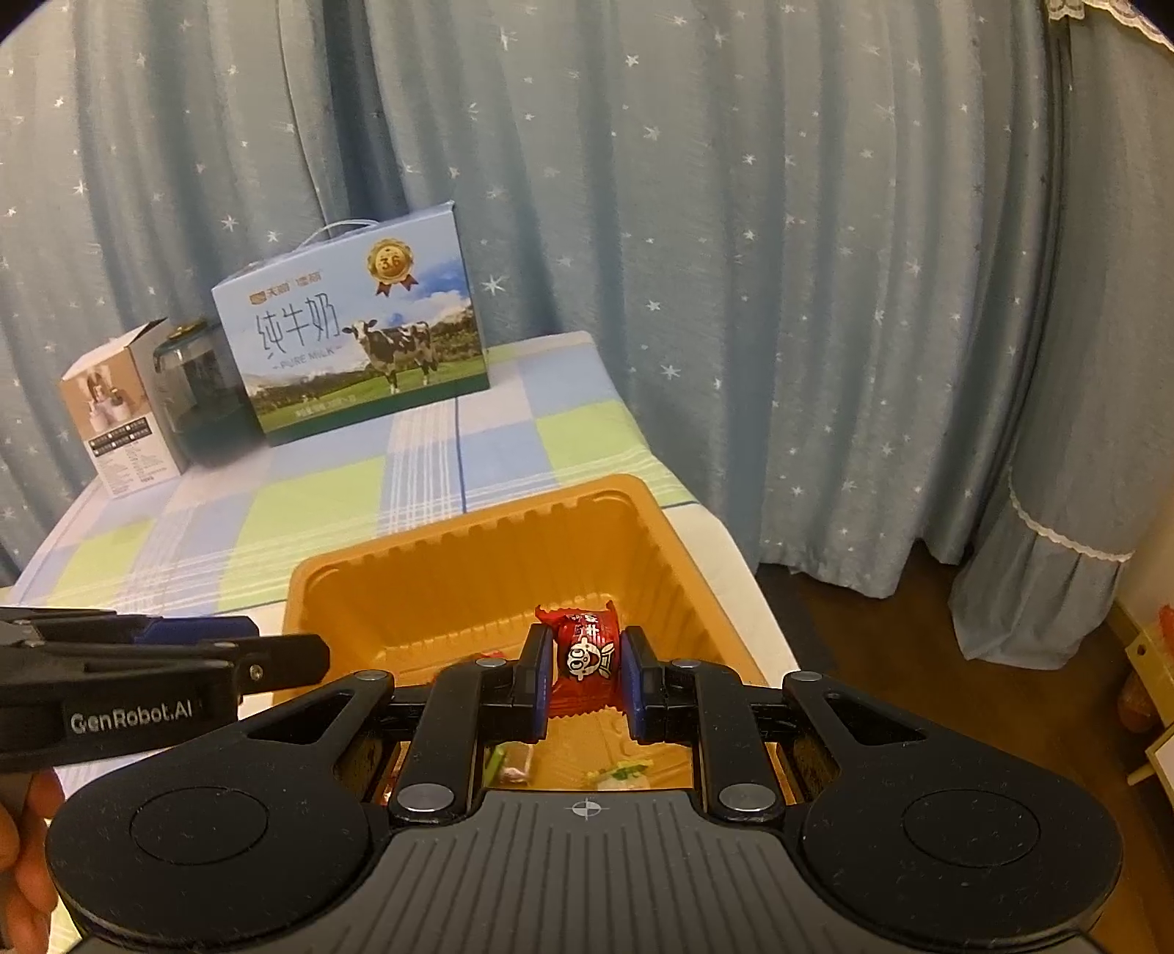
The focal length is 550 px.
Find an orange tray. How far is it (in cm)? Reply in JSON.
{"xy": [417, 601], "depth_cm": 31.3}
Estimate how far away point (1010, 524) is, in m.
0.896
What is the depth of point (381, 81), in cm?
48.5
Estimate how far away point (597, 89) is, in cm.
57.0
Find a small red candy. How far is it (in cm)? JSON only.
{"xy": [585, 634], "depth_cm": 13.9}
